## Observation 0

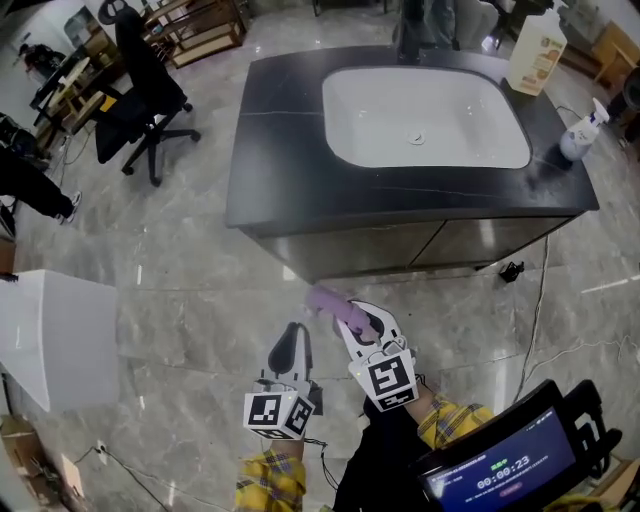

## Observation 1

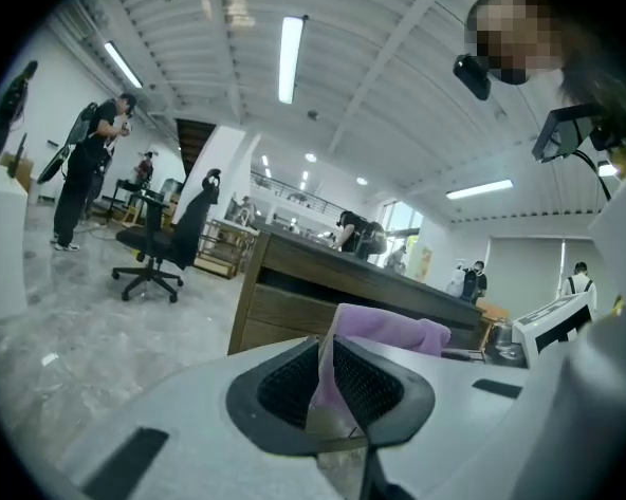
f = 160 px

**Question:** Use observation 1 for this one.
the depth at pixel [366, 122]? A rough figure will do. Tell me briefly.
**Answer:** The depth is 2.0 m.

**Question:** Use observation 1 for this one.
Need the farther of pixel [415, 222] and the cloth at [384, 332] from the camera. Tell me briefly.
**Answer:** Pixel [415, 222], by depth.

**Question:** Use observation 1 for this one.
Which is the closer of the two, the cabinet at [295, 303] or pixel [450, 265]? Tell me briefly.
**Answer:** Closer: the cabinet at [295, 303]

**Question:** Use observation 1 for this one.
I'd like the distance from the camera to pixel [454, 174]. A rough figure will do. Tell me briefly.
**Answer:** Roughly 2.0 m from the viewpoint.

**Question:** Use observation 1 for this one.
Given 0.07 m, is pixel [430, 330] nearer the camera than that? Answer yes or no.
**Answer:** No.

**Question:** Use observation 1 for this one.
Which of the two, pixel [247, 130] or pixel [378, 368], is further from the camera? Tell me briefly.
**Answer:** Pixel [247, 130] is further.

